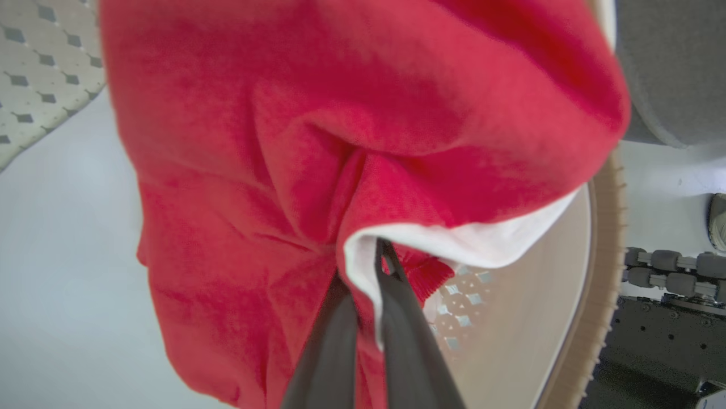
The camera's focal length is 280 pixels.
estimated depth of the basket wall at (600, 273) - 3.8 inches
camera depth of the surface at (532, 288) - 4.4 inches
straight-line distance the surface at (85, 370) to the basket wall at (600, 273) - 9.6 inches
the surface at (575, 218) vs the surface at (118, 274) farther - the surface at (118, 274)
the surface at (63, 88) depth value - 4.7 inches
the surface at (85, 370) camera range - 5.4 inches
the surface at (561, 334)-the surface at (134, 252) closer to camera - the surface at (561, 334)
